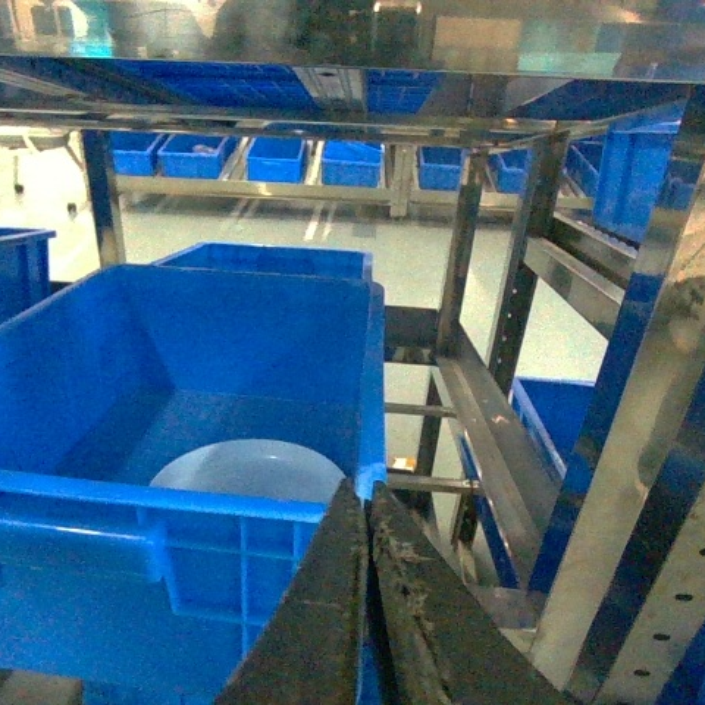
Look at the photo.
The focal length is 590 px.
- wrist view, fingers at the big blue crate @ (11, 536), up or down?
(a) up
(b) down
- (b)
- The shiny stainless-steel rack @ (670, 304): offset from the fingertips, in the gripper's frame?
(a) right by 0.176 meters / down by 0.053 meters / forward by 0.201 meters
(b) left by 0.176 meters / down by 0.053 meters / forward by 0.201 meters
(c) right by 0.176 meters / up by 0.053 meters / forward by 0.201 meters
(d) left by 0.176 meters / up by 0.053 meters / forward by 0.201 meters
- (a)
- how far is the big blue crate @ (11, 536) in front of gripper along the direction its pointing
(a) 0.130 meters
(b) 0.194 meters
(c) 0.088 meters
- (a)
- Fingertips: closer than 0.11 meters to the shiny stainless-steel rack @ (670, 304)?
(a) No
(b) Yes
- (a)
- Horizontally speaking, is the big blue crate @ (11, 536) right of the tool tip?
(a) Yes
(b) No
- (b)
